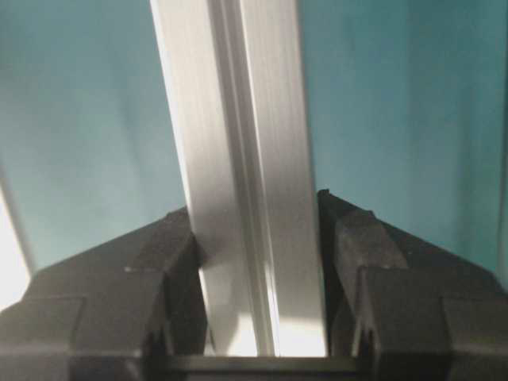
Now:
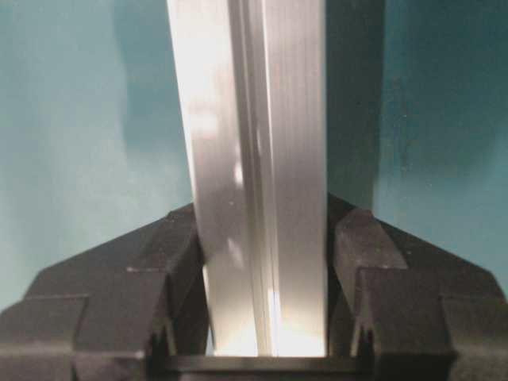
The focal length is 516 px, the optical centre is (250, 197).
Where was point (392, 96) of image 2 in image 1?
[341, 36]
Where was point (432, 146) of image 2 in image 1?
[359, 55]
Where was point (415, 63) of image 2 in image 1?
[348, 23]
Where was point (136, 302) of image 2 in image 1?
on the gripper
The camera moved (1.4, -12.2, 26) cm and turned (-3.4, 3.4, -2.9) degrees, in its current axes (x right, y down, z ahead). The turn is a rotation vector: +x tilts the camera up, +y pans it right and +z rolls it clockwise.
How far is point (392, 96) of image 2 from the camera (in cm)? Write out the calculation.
Match in image 1: (341, 36)
Lens distortion: small
Without the rotation = (341, 36) rotated by (3.4, -3.4, 2.9) degrees = (320, 8)
Parallax in y = 8 - 96 = -88 px
Pixels from centre = 8 - 197 = -189 px
Depth = (focal length * move down - pixels from centre * move ahead) / parallax = (516 * (-12.2) - (-189) * 26) / (-88) = (-6295.2 - (-4914)) / (-88) = -1381.2 / (-88) = 15.7 cm
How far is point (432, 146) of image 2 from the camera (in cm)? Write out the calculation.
Match in image 1: (359, 55)
Lens distortion: small
Without the rotation = (359, 55) rotated by (3.4, -3.4, 2.9) degrees = (337, 28)
Parallax in y = 28 - 146 = -118 px
Pixels from centre = 28 - 197 = -169 px
Depth = (focal length * move down - pixels from centre * move ahead) / parallax = (516 * (-12.2) - (-169) * 26) / (-118) = (-6295.2 - (-4394)) / (-118) = -1901.2 / (-118) = 16.1 cm
